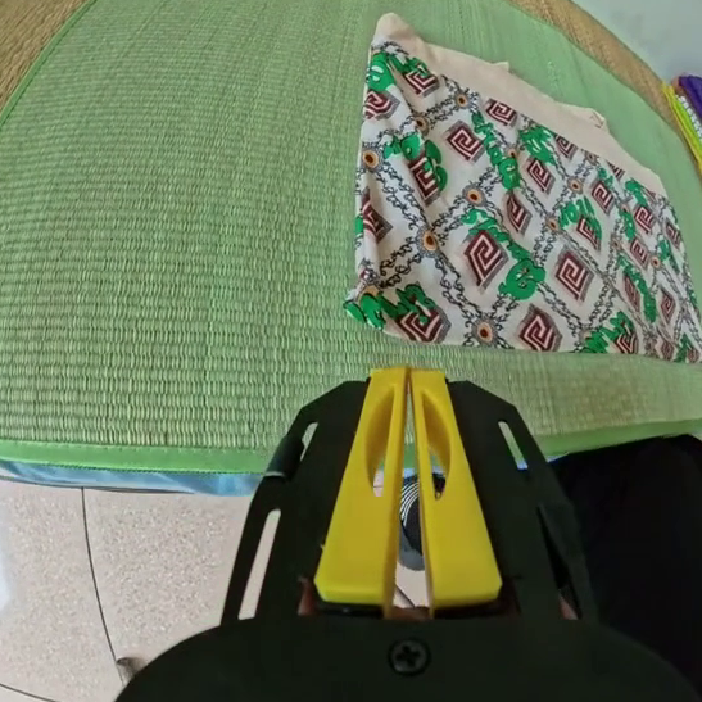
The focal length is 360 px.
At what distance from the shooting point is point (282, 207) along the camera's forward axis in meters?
0.272

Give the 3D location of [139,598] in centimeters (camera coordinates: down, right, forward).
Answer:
(55.7, -53.0, 65.7)

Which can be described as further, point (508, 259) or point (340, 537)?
point (508, 259)

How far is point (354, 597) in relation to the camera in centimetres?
5.8

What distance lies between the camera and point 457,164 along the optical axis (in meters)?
0.315

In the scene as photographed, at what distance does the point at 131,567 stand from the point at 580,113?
123.7 centimetres

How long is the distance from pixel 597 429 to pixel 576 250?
0.197m

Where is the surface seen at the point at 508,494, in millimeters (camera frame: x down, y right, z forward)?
(33, 35, 72)

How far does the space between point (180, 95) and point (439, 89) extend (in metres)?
0.256

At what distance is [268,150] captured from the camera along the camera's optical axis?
0.277 metres

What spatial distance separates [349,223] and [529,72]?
400 mm

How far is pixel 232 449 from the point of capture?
0.221 metres

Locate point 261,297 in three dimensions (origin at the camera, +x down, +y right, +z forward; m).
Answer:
(-0.038, -0.064, 0.253)

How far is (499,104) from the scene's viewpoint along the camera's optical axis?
34.6cm

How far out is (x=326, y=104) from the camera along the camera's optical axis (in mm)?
300

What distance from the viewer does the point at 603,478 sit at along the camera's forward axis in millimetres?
298

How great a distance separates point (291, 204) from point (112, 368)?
0.576 ft

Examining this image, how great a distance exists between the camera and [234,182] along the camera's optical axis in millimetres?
263

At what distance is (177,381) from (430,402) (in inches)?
7.02

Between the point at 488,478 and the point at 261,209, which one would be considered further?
the point at 261,209
